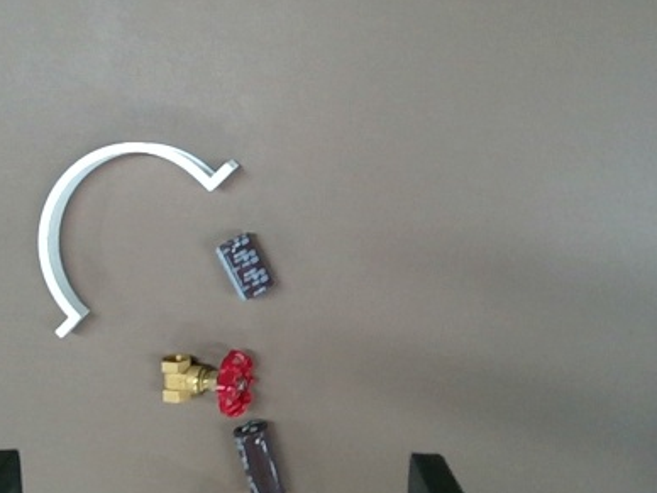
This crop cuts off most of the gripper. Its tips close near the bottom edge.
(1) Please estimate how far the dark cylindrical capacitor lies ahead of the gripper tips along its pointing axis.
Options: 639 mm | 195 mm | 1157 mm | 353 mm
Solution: 353 mm
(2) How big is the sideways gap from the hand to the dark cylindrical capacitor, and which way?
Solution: Right 7 mm.
